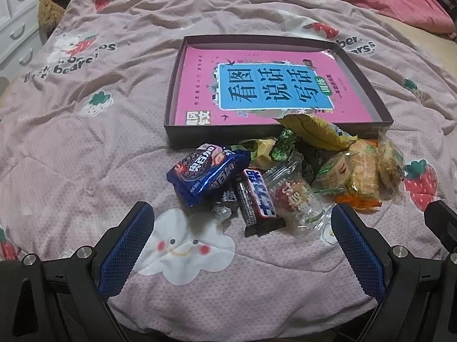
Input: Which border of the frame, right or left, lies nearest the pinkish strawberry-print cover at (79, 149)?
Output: left
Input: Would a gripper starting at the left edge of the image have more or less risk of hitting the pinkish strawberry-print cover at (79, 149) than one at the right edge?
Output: more
